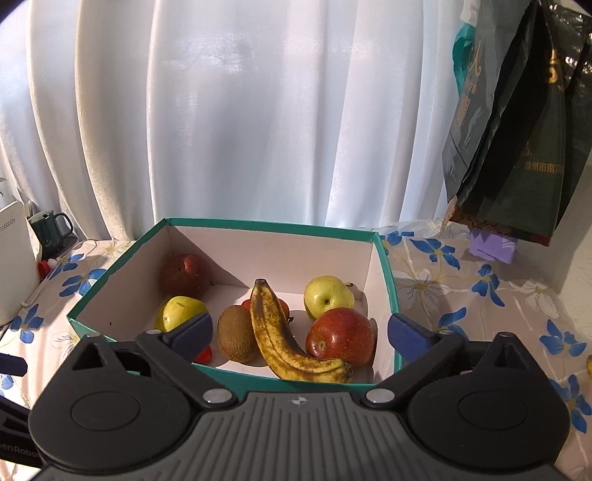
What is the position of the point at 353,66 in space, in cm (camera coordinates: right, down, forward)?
(9.2, -30.9, 38.4)

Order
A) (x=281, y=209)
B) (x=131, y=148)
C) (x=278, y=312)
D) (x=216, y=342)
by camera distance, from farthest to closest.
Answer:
(x=281, y=209) → (x=131, y=148) → (x=216, y=342) → (x=278, y=312)

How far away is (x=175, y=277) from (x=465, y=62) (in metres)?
0.546

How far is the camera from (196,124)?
408mm

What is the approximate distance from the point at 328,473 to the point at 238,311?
10.95 inches

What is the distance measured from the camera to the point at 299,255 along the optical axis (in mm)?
350

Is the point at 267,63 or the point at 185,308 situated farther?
the point at 267,63

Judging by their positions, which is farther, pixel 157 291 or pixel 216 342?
pixel 157 291

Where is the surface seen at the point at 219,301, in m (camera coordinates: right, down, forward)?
(-0.110, 0.072, 0.368)

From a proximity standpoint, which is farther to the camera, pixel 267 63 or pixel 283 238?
pixel 267 63

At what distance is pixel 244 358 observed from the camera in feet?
0.875

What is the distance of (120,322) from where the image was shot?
265 millimetres

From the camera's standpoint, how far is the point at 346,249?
334 millimetres

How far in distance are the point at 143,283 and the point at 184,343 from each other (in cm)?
26.0

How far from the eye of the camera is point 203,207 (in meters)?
0.500

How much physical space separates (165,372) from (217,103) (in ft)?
1.458

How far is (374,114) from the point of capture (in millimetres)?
426

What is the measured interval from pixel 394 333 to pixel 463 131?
0.329m

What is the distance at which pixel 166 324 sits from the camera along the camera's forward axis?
0.863 feet

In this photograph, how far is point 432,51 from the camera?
1.154 ft

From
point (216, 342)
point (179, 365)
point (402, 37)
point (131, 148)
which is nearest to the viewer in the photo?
point (179, 365)

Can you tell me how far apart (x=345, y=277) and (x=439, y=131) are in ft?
1.101

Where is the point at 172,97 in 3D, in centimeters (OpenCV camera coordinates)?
(-20.6, -24.8, 36.7)
